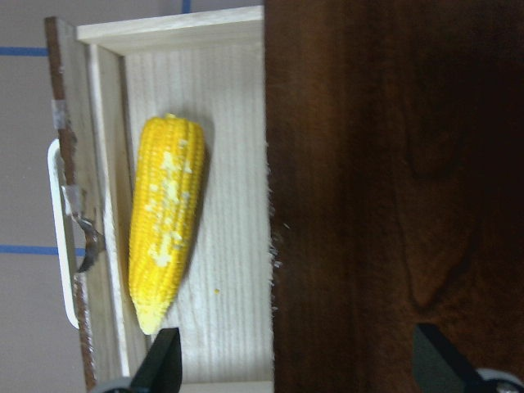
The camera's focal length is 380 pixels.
Input: In a straight line, how far is the corn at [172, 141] from the fingertips?
Output: 18.2 cm
Input: State the up/down offset of the white bent handle at [59, 209] from the gripper's pointing line in the tool frame.
Output: 3.1 cm up
Input: What's the z-distance of the white bent handle at [59, 209] from the camera?
Output: 31.4 cm
Input: Determine if the white bent handle at [59, 209] is positioned left of the end effector.
Output: Yes
